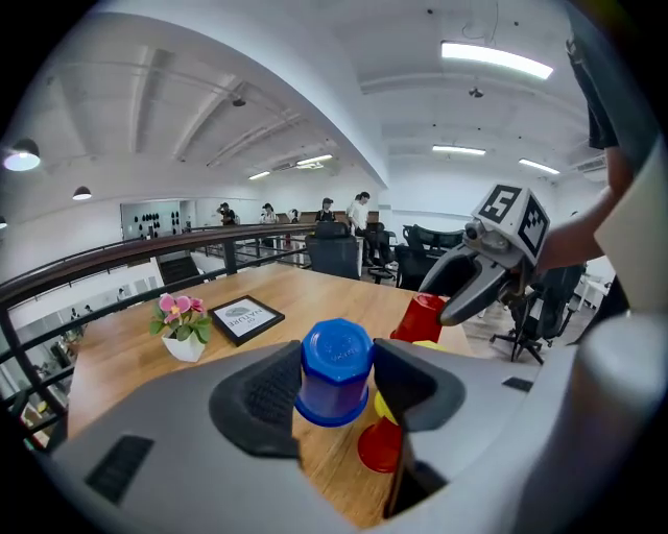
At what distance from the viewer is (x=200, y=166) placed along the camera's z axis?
12.205 ft

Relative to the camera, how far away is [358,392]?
103mm

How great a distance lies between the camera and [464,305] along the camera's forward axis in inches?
5.61

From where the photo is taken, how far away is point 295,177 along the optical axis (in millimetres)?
5180

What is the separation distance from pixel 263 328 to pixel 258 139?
4885 millimetres

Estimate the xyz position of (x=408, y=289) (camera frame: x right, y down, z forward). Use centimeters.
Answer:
(60.3, 19.7, 120.4)

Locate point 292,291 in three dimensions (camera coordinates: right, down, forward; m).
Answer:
(-0.163, 0.103, 0.601)

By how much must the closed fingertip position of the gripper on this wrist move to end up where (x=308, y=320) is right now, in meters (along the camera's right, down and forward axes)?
(-0.081, 0.102, 0.314)

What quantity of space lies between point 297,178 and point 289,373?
612.4 centimetres

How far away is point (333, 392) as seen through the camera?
0.095 m

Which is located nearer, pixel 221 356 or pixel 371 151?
pixel 221 356

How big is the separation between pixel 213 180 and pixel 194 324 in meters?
6.369

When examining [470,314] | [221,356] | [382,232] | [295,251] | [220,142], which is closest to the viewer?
[470,314]

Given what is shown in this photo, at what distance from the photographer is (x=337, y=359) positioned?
0.100 metres

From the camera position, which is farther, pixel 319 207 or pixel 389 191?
pixel 319 207

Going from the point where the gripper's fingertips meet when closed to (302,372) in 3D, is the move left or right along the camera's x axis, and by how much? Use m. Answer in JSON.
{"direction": "left", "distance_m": 0.031}

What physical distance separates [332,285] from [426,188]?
14.776ft

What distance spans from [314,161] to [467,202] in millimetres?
4335

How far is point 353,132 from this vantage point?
1846 millimetres

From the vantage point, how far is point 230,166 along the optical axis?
4.486 m

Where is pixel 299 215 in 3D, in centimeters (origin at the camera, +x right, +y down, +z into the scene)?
(-122.4, -173.4, 524.7)

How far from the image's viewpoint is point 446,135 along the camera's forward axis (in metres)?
2.535

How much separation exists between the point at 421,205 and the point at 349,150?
2.859 meters

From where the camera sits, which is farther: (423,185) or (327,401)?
(423,185)

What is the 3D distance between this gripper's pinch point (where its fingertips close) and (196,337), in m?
0.297

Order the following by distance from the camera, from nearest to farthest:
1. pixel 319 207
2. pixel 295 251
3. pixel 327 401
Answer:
pixel 327 401 → pixel 295 251 → pixel 319 207

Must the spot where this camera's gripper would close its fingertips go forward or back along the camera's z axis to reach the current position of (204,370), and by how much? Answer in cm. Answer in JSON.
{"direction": "back", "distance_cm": 5.5}
